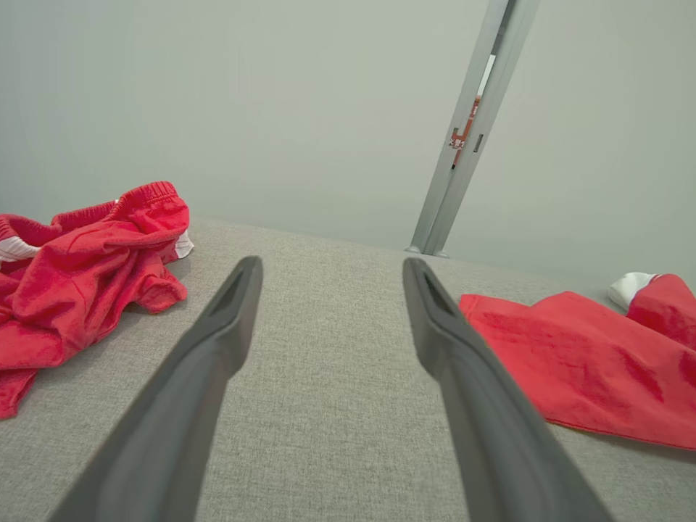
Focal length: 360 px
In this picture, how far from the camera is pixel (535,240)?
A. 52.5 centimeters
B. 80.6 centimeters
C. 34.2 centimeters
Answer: B
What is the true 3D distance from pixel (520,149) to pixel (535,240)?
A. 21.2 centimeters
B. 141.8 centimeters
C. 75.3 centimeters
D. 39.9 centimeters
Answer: A
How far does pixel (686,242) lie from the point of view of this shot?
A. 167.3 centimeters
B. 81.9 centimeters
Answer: B
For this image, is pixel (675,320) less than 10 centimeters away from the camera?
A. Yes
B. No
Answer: B
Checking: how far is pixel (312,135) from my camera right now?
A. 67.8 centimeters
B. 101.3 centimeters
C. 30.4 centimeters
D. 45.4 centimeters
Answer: A
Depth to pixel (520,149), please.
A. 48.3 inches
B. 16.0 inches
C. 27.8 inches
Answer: C
